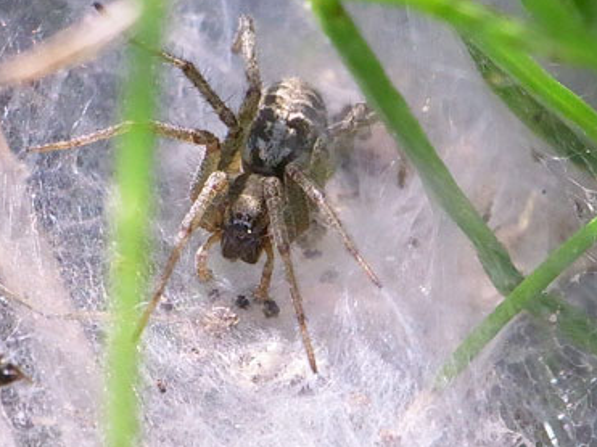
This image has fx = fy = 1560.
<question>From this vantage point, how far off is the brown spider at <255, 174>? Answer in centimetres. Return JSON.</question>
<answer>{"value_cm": 9.8}</answer>
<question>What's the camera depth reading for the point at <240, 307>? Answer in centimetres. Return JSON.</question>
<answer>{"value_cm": 9.5}</answer>
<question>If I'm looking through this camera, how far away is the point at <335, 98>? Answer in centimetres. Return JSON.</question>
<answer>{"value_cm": 10.4}</answer>
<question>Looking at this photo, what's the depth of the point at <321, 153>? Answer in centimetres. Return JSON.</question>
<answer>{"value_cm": 9.9}</answer>
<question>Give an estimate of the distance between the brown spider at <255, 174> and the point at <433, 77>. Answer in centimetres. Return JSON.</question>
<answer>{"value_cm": 1.5}</answer>
